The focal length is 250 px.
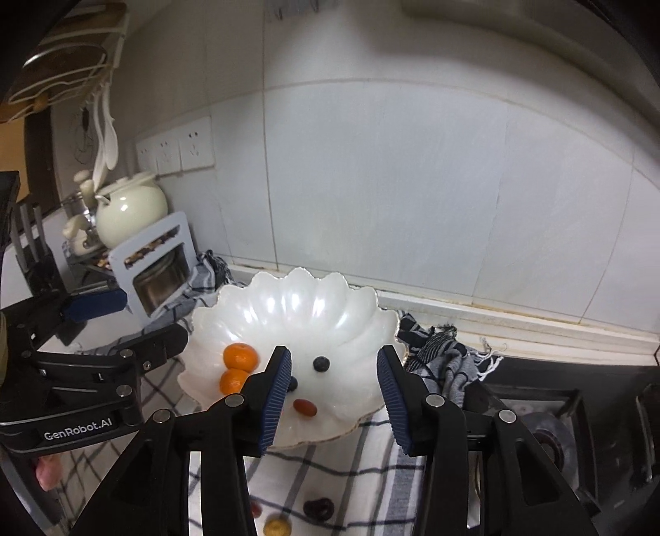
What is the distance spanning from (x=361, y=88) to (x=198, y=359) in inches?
15.72

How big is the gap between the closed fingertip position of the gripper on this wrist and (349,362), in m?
0.21

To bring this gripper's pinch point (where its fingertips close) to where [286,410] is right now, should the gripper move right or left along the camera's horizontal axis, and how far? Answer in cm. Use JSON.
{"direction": "left", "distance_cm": 5.5}

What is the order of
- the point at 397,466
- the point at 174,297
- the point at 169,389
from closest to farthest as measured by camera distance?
the point at 397,466
the point at 169,389
the point at 174,297

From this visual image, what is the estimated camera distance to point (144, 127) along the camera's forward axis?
0.35 m

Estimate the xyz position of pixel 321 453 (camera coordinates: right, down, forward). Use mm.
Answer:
(-13, 183, 229)

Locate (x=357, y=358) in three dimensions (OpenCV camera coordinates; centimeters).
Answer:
(3.2, 10.0, 33.1)

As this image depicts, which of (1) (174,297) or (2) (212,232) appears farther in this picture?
(2) (212,232)

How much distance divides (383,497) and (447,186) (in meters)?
0.36

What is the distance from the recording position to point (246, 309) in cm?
37.3

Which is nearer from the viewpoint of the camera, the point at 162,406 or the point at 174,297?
the point at 162,406

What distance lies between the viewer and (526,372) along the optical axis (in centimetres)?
28.5

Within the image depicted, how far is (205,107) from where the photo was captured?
12.16 inches

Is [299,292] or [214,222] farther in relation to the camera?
[214,222]

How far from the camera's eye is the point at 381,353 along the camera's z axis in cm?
11.4

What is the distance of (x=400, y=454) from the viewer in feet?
0.70

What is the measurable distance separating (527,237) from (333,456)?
374 mm

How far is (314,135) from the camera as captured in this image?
30.2 centimetres

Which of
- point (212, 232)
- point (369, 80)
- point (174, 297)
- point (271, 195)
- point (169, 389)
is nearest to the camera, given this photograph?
point (369, 80)

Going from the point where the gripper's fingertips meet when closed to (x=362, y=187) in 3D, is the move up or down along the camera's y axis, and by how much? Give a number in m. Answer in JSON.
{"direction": "up", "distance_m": 0.166}

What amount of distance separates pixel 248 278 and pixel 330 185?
9.31 inches

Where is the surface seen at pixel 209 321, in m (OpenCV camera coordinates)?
(-0.175, 0.054, 0.328)

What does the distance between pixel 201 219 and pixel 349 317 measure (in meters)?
0.34

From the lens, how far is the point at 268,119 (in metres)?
0.30

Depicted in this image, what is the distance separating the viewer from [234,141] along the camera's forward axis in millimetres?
335

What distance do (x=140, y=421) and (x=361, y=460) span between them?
0.740ft

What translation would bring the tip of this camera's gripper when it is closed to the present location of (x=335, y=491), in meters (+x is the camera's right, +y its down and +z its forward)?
(0.000, 0.171, 0.063)
